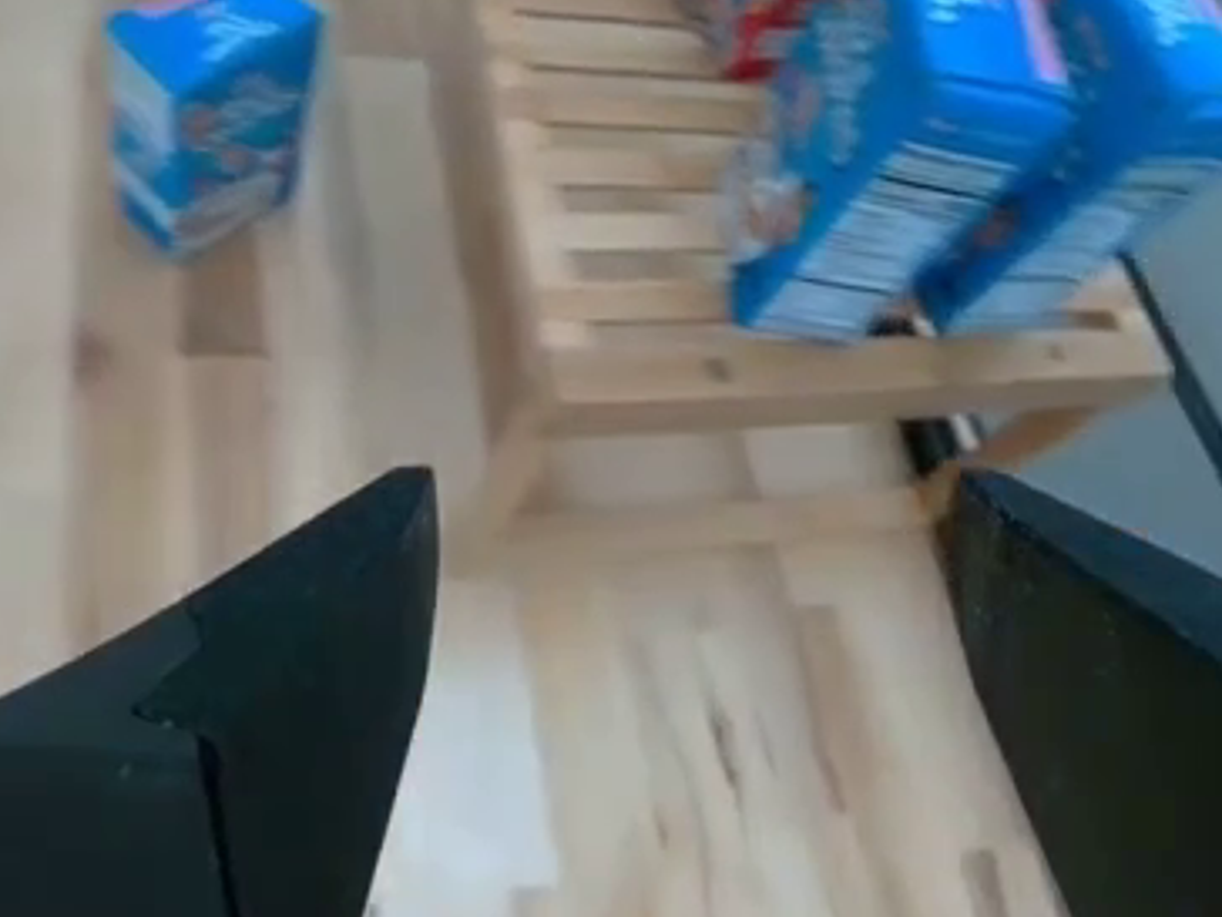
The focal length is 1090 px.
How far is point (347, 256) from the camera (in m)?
0.539
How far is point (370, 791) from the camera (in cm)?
8.5
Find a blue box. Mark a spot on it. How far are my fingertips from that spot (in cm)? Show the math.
Where the fingertips would meet: at (697, 522), depth ~ 10.9 cm
Blue box: at (216, 45), depth ~ 42.0 cm
Forward = object depth - fingertip depth = 42.0 - 10.9 = 31.1 cm
Right of the fingertips ~ -15.6 cm
Down from the fingertips ~ -13.1 cm
Total distance = sqrt(forward**2 + right**2 + down**2) = sqrt(31.1**2 + (-15.6)**2 + (-13.1)**2) = 37.2 cm
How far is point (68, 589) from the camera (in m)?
0.420
